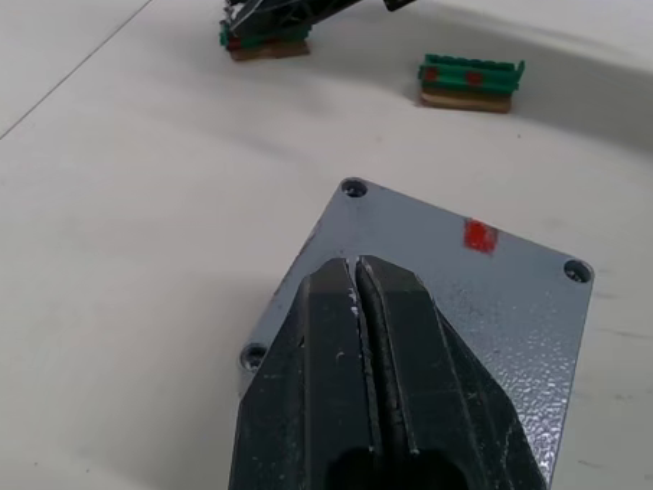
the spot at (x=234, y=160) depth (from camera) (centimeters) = 26.2
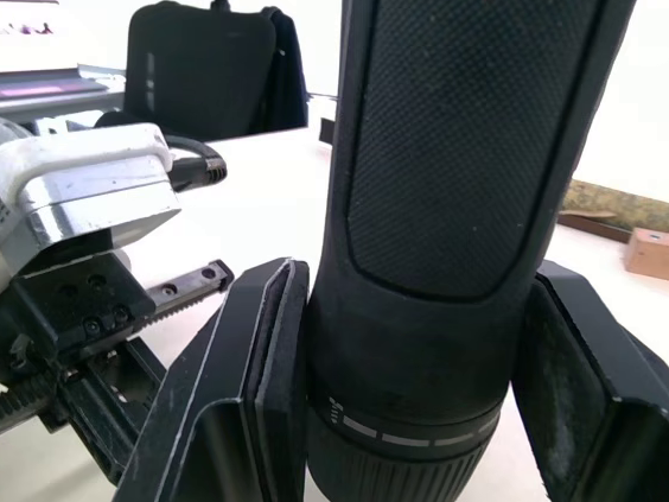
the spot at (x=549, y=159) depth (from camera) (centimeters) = 6.0
